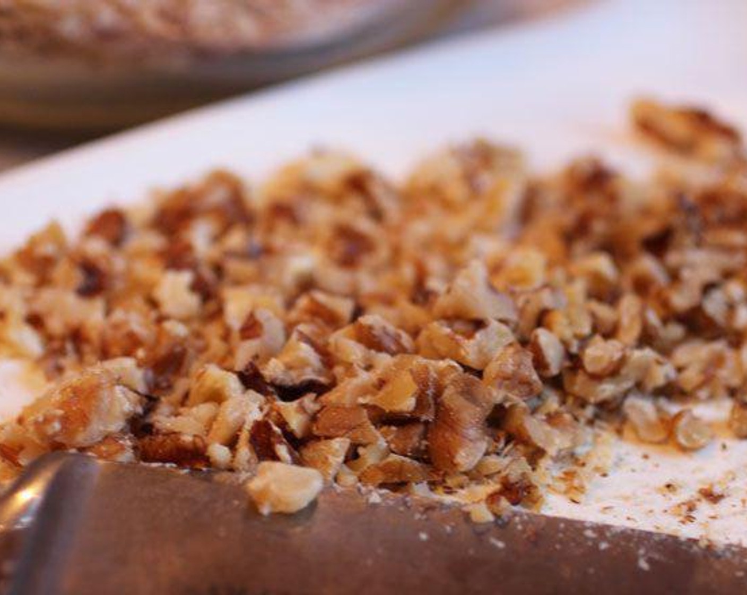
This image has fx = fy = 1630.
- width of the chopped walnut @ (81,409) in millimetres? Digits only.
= 9
